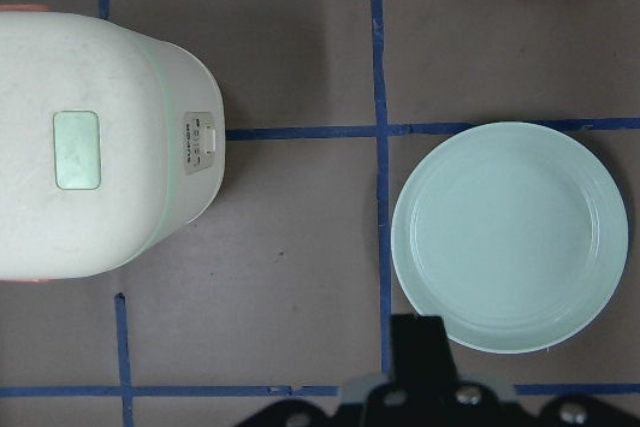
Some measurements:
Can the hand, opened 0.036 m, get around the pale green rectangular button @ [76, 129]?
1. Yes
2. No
1. Yes
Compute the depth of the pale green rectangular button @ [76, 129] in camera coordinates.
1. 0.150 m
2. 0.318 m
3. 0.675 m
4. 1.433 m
2. 0.318 m
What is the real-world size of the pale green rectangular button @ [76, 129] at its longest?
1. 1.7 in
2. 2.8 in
1. 1.7 in
